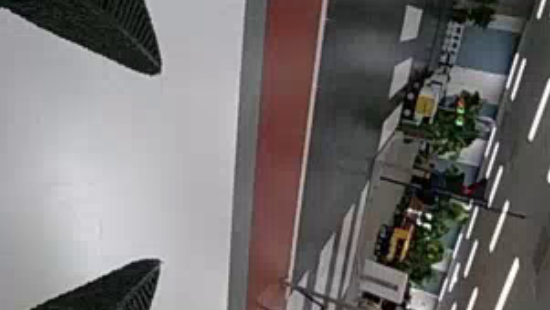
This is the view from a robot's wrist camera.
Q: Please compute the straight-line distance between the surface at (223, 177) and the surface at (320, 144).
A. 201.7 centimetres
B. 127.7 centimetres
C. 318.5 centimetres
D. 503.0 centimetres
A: C. 318.5 centimetres
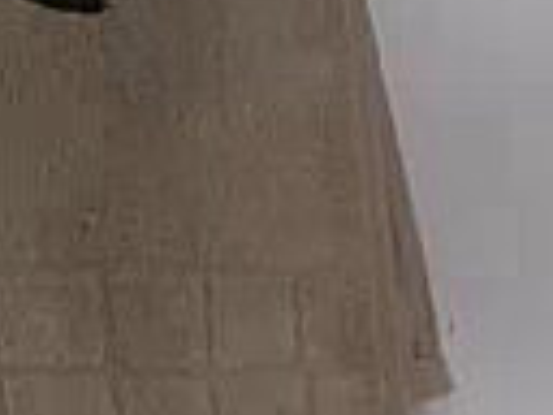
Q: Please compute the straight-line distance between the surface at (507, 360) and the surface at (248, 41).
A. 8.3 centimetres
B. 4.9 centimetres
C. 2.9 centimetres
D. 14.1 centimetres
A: D. 14.1 centimetres
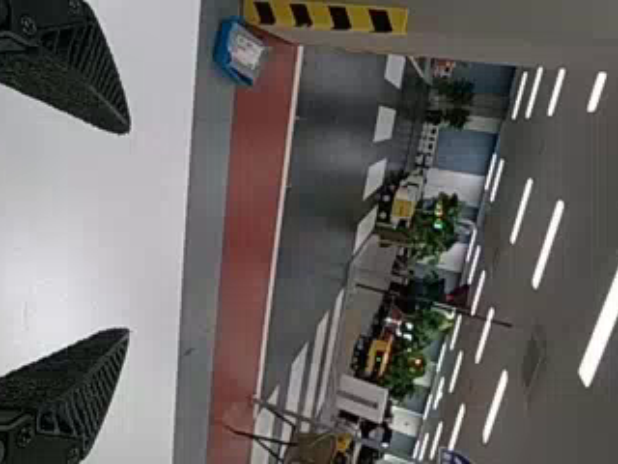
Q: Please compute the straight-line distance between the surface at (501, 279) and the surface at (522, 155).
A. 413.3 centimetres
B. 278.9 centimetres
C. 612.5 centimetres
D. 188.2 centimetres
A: B. 278.9 centimetres
